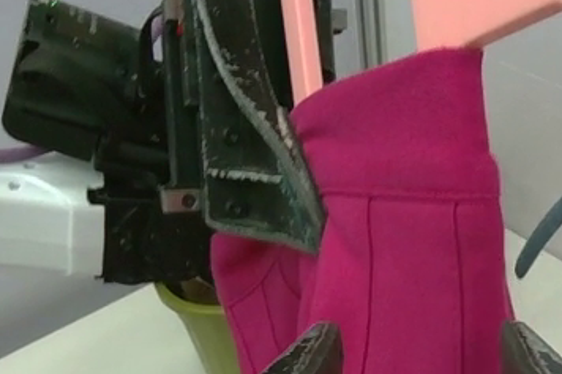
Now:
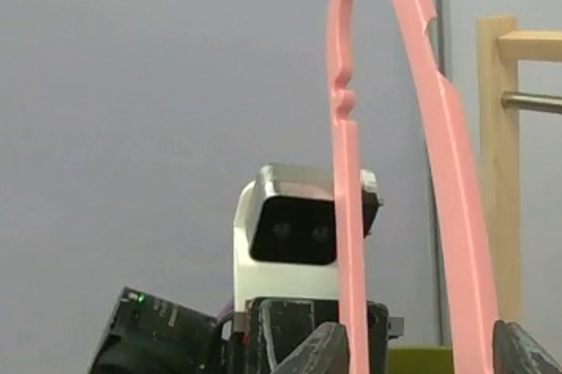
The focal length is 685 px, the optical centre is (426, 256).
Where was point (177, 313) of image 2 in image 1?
[97, 21]
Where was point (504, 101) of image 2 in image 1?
out of view
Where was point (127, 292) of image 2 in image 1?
out of view
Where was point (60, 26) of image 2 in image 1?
out of view
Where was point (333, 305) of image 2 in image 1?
out of view
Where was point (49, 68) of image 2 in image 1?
out of view
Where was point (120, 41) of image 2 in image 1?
out of view
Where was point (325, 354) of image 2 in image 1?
on the gripper
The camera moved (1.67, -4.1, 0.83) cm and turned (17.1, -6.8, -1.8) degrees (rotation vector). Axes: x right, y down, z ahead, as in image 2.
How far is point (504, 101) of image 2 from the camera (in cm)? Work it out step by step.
Match in image 1: out of view, so can't triangulate
Depth by eye: about 39.8 cm
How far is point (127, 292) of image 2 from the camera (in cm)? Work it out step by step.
Match in image 1: out of view, so can't triangulate
Depth by eye: about 35.4 cm
